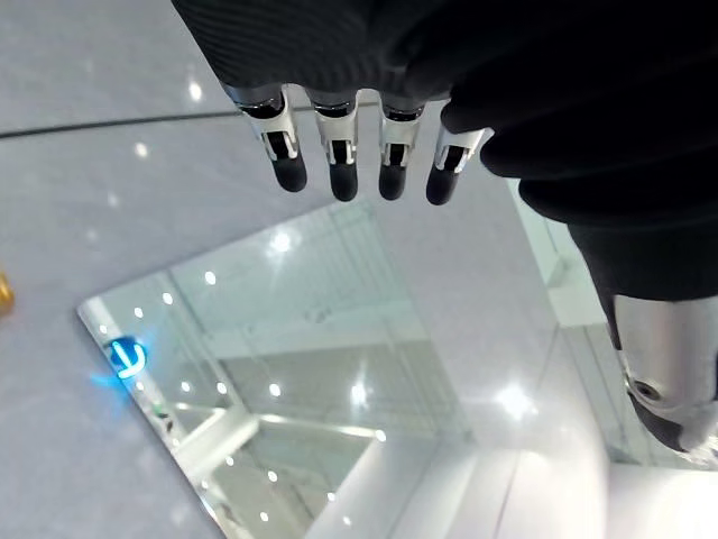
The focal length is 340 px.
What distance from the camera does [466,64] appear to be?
0.230 feet

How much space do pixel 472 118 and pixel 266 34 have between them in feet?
0.198

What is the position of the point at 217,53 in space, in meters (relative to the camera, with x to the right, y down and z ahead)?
(-0.036, -0.053, 0.080)

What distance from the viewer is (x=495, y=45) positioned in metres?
0.068

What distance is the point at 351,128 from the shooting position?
0.154 metres

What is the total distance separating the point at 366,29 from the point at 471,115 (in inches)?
1.54

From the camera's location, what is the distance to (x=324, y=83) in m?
0.085

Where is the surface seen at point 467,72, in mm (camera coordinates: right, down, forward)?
(22, -46, 76)

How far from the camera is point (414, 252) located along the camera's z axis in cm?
99.2

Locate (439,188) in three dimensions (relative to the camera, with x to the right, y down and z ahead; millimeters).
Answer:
(42, -53, 199)

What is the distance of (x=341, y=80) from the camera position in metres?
0.083

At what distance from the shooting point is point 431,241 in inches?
41.38

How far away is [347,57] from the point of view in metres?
0.076

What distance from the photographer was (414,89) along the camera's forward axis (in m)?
0.080

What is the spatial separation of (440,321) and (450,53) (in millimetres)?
959

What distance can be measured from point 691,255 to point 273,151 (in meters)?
0.179
